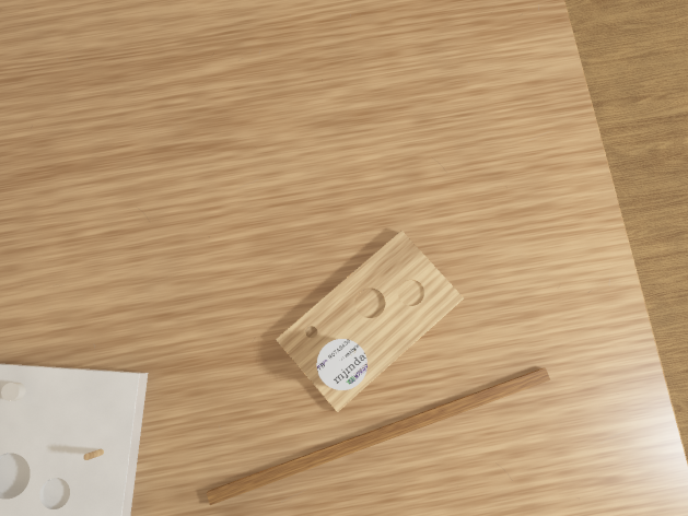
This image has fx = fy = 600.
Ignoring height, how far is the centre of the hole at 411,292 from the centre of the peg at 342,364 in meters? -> 0.08
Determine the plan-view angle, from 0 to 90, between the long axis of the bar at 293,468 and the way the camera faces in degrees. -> 73
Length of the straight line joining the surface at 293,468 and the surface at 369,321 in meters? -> 0.13
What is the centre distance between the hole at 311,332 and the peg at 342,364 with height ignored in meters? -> 0.04
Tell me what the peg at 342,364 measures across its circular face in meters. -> 0.04
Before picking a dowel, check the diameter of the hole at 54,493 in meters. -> 0.02
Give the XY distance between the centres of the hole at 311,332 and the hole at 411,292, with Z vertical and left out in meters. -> 0.09
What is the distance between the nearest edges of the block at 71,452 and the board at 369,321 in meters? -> 0.11
